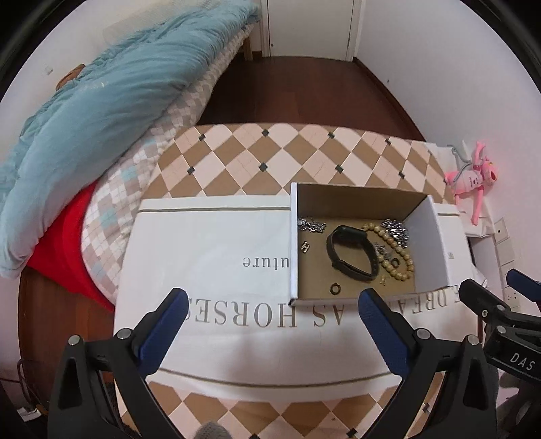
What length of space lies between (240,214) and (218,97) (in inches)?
51.49

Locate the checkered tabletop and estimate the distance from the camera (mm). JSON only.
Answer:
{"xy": [271, 159], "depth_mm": 320}

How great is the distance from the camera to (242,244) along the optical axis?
261mm

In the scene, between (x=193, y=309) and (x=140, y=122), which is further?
(x=140, y=122)

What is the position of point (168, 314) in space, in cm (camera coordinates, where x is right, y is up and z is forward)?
(-4.9, -4.1, 8.4)

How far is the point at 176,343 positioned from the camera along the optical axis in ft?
0.678

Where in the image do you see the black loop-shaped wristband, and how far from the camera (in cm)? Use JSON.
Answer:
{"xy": [352, 253], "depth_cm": 24.8}

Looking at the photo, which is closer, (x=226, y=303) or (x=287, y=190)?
(x=226, y=303)

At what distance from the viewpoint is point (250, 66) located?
142.8 cm

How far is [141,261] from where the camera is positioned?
253 millimetres

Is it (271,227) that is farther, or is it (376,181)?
(376,181)

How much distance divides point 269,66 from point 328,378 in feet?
6.677

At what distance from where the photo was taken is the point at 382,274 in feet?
0.774

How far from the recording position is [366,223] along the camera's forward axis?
259mm

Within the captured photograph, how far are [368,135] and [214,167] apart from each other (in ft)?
0.964

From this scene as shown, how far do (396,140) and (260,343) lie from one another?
0.434 m

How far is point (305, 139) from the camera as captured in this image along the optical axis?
338 mm

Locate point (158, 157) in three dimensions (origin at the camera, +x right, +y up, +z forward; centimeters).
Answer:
(-21.7, 13.9, 33.8)

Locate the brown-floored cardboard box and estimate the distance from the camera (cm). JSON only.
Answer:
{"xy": [436, 243], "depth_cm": 18.8}

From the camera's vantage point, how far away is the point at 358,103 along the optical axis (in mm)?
1138
